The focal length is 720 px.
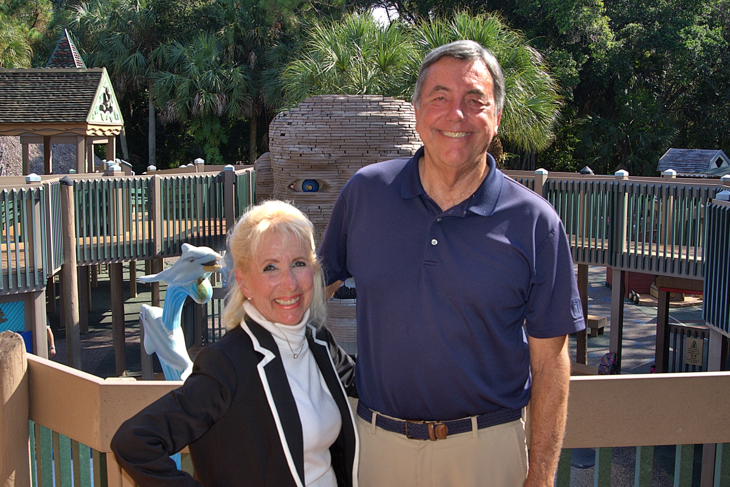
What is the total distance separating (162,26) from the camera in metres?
30.5

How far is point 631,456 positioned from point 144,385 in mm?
7681

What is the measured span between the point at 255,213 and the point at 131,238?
9702 mm

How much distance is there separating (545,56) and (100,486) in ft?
82.8

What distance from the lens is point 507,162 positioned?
88.4ft

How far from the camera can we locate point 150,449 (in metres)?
1.79

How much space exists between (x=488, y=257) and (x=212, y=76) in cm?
2716

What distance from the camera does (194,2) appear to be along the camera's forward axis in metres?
31.1

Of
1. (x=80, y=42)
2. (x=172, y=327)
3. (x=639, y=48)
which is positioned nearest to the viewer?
(x=172, y=327)

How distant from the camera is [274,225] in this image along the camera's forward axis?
2.19 m

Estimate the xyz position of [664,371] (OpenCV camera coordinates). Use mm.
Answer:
(4482, 1911, 10773)

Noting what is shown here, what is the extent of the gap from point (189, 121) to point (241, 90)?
296 cm

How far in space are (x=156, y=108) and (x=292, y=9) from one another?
729 cm

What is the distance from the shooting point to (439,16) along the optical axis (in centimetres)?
2744

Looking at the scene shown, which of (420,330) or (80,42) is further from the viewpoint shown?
(80,42)

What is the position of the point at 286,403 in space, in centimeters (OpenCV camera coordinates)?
(-22, 45, 202)

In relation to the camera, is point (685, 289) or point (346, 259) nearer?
point (346, 259)

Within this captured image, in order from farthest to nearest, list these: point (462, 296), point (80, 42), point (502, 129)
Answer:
point (80, 42) > point (502, 129) > point (462, 296)

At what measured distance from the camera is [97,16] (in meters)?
30.6

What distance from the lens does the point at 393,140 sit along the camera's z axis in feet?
23.7

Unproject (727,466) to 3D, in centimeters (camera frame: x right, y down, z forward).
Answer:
(125, 77, 248)

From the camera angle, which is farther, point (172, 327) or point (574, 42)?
point (574, 42)

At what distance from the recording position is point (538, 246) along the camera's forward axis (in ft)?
7.07
